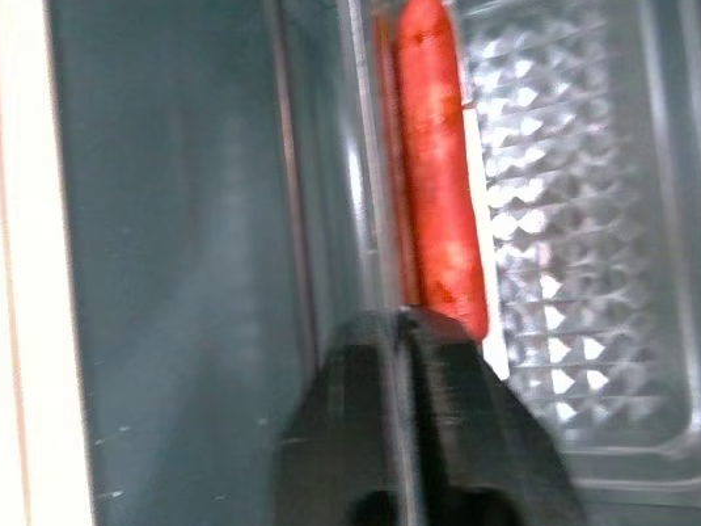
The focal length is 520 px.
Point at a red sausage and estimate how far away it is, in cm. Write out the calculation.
Position in the image: (430, 85)
Edge pixels: (407, 166), (465, 159)
Size in the image = √((465 − 407)² + (166 − 159)²) = 58 px
Real size ≈ 1.3 cm
Distance from the camera = focal length × real size ÷ size in the image = 520 × 1.3 ÷ 58 = 11.7 cm
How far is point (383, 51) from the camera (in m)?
0.108
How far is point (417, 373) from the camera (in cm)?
7.4
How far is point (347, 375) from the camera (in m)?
0.071
